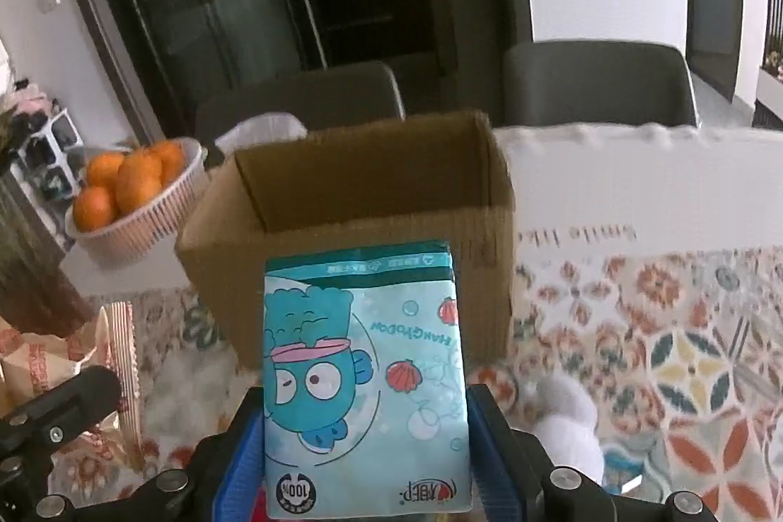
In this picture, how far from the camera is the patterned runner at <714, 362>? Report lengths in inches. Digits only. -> 11.2
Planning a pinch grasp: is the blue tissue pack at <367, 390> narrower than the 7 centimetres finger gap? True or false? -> true
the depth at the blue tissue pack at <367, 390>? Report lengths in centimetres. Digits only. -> 10.1
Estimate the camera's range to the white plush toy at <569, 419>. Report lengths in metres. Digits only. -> 0.253
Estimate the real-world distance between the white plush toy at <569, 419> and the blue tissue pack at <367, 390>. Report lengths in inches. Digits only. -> 8.3
